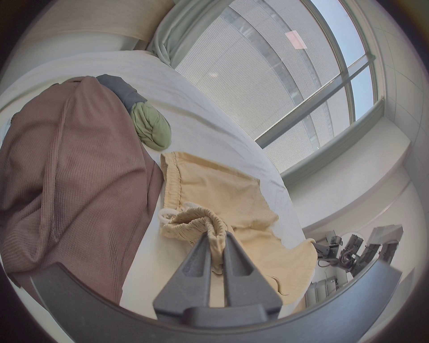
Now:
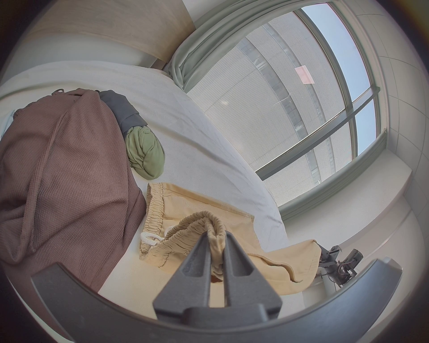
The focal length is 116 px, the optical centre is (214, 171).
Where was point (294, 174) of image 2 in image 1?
[293, 141]
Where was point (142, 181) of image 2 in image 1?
[154, 152]
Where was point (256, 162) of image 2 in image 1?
[254, 131]
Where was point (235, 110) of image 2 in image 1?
[227, 80]
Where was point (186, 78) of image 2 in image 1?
[172, 54]
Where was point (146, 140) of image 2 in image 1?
[151, 113]
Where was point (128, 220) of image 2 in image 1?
[149, 188]
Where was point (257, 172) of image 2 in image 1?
[256, 141]
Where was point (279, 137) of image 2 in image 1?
[274, 104]
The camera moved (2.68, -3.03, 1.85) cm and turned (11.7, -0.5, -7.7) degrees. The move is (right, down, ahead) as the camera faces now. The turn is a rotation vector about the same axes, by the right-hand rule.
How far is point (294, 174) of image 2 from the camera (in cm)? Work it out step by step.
Same point in image 1: (293, 141)
Lens distortion: too large to triangulate
Depth by eye ≈ 138.3 cm
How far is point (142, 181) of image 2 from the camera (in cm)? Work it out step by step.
Same point in image 1: (154, 152)
Lens distortion: too large to triangulate
Depth by eye ≈ 22.1 cm
